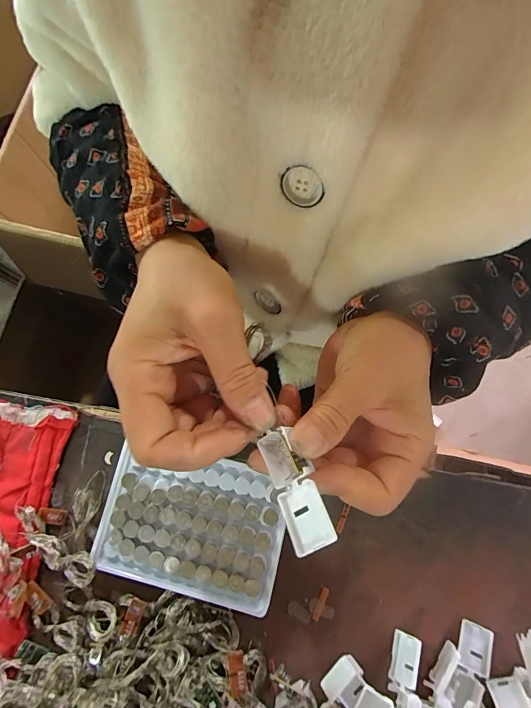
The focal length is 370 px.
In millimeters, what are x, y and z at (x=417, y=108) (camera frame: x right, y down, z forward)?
(69, -112, 170)

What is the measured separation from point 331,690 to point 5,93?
67.87 inches

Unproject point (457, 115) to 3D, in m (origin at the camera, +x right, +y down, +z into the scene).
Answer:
(0.086, -0.107, 0.167)

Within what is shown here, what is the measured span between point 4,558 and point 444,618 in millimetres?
311

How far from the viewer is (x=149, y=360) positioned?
0.558ft

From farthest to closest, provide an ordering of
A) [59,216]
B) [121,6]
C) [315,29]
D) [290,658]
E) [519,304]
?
[59,216] → [290,658] → [519,304] → [121,6] → [315,29]

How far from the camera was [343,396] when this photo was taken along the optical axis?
0.187 meters

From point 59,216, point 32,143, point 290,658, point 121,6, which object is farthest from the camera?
point 59,216

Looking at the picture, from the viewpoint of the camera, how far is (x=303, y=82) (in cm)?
15.7

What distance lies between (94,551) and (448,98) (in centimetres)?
34.1

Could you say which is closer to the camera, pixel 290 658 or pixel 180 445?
pixel 180 445

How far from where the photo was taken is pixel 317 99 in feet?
0.523

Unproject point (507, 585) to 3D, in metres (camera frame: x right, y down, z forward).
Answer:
(0.171, 0.163, 0.264)

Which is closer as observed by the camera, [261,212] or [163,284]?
[163,284]

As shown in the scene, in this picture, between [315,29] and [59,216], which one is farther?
[59,216]

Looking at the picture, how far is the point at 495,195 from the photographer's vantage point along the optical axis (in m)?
0.173

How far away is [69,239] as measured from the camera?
589mm

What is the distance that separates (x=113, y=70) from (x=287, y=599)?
0.352 metres

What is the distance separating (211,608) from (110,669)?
70 millimetres

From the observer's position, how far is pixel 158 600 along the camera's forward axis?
0.855ft

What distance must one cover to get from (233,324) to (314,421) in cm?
6.1

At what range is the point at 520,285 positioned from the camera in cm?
22.9

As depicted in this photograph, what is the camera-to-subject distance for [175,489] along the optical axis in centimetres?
26.9
